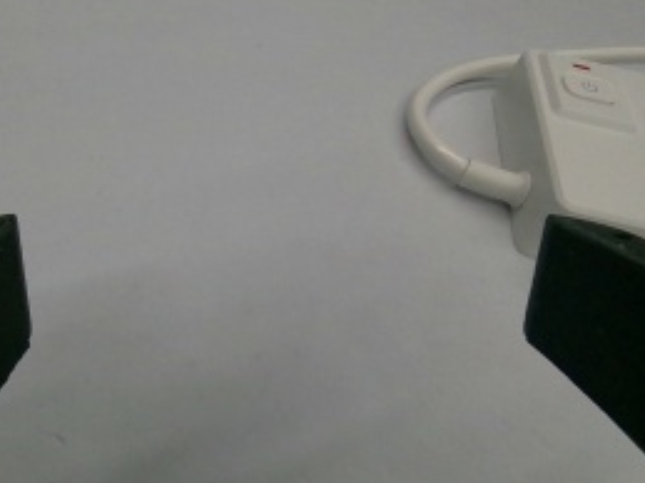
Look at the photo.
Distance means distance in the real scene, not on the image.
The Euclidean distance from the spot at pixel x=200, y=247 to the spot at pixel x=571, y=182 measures 11.5 cm.
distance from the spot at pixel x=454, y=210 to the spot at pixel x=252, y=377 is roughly 9.5 cm
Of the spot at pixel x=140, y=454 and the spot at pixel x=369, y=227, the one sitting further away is the spot at pixel x=369, y=227.
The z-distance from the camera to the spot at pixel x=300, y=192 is 18.1 cm.
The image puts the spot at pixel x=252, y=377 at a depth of 13.9 cm.
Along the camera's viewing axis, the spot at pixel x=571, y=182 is 17.8 cm out.
